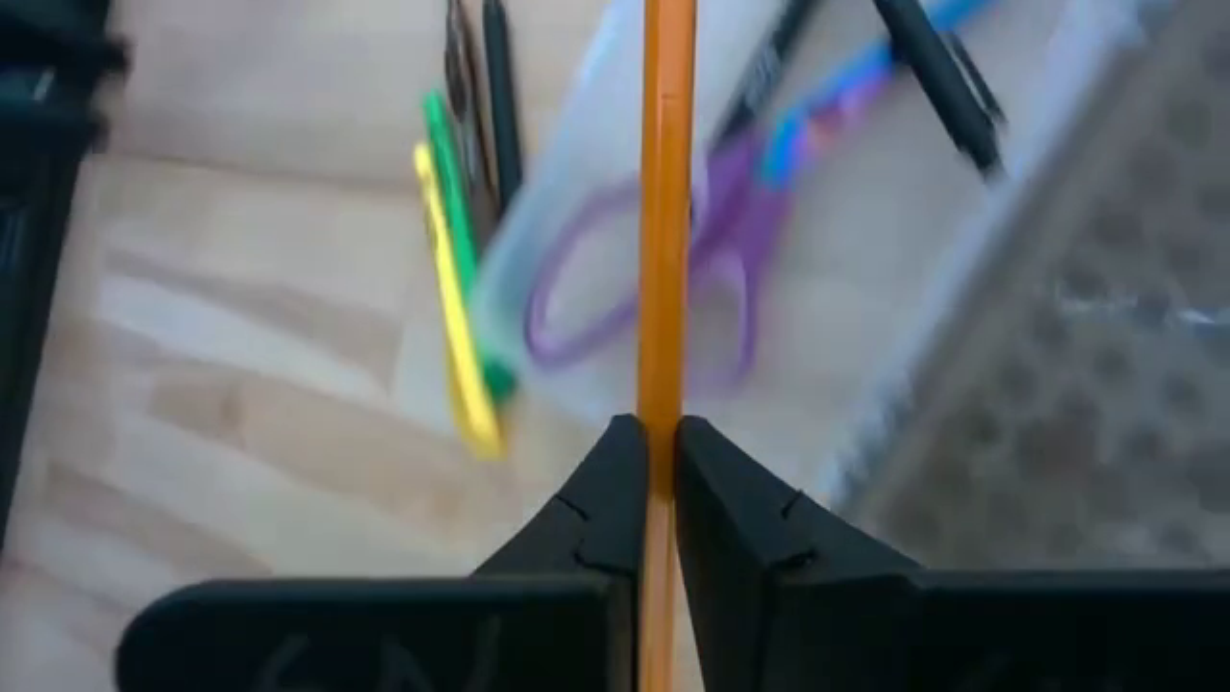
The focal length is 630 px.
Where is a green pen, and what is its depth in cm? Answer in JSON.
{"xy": [502, 383], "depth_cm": 24.2}
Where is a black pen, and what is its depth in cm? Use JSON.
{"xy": [502, 98], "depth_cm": 24.7}
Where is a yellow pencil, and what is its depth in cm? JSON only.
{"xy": [475, 416], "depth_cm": 23.9}
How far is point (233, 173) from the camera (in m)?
0.322
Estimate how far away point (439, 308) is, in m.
0.264
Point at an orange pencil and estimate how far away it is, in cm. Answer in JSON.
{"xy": [677, 83], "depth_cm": 8.8}
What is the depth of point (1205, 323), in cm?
16.3
